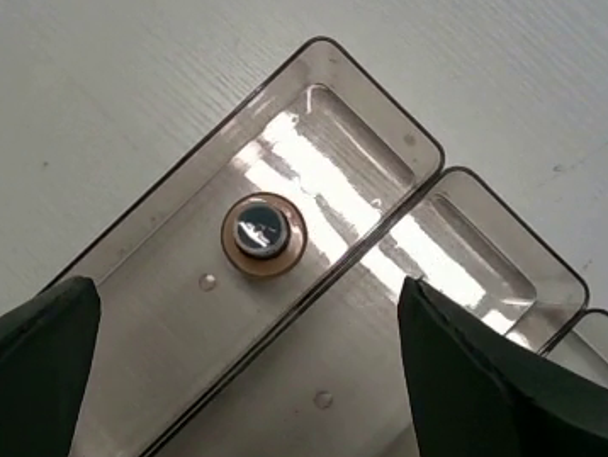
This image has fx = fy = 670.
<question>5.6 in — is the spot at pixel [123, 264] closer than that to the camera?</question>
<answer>no</answer>
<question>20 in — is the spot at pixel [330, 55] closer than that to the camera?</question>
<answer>yes</answer>
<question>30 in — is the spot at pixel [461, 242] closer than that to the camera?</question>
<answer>yes</answer>
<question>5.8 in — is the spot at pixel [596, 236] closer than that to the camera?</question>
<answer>no</answer>
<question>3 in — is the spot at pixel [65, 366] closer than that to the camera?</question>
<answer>no</answer>
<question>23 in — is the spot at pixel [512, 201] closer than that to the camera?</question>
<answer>yes</answer>
